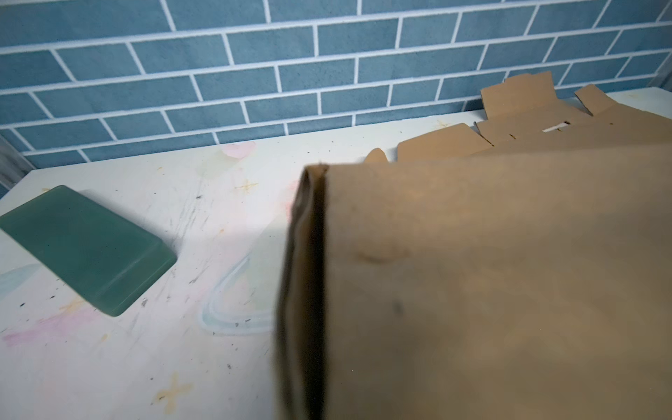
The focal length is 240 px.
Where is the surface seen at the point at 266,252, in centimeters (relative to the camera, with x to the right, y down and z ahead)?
(-6.2, 2.2, 24.2)

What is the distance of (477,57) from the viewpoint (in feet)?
1.304

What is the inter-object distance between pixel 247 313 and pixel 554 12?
597mm

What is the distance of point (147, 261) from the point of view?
0.703ft

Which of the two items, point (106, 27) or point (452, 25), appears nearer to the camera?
point (106, 27)

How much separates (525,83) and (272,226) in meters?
0.479

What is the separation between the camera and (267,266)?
0.231 meters

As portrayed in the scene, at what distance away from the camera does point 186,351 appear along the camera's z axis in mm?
184

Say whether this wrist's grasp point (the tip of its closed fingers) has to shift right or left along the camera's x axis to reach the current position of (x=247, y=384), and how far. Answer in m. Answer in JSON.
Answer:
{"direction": "left", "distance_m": 0.056}

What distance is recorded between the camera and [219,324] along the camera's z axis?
7.74 inches

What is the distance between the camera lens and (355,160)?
34.0 cm

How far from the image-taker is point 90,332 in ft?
0.650

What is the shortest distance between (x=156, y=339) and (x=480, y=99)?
1.955ft

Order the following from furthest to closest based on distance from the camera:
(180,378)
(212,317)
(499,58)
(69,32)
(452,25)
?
(499,58), (452,25), (69,32), (212,317), (180,378)

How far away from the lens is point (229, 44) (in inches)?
13.10

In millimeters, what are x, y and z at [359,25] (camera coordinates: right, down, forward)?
(47, -276, 341)

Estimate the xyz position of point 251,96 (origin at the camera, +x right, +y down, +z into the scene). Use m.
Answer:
(-0.122, -0.201, 0.383)

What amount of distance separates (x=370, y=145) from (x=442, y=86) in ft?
0.639

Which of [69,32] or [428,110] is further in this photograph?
[428,110]

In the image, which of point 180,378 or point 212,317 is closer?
point 180,378

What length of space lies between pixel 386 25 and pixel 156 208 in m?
0.397

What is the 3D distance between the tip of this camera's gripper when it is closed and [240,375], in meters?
0.110

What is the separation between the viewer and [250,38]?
0.331 m

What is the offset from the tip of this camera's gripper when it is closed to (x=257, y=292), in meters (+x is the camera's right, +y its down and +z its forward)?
(-0.061, 0.003, 0.120)

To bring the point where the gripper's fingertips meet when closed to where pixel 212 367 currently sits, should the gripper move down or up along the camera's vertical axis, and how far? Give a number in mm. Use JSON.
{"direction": "down", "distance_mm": 45}

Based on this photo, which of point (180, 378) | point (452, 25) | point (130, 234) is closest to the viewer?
point (180, 378)

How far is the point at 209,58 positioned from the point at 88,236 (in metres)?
0.267
